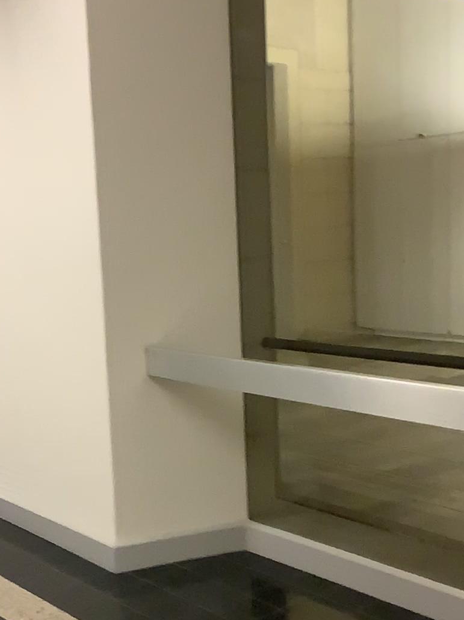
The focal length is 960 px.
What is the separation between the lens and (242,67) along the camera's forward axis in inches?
163

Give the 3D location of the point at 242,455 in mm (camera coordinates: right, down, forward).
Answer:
(46, 661, 4344)

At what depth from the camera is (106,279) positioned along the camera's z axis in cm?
401

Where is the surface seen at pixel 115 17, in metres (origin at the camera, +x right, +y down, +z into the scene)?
(-0.47, -1.19, 3.92)

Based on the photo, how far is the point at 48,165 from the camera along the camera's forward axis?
4.21 m

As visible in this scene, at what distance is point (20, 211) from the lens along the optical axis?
4.54m

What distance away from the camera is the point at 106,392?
13.2 feet

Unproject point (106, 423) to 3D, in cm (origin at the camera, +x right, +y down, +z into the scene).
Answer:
(-53, 48, 404)

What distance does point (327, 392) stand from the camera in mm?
3274

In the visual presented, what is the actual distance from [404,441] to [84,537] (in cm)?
153

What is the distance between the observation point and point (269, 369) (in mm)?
3464

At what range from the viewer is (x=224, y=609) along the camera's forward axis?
362 centimetres

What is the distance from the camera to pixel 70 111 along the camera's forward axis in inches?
158

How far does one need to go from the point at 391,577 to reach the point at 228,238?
1.56 meters
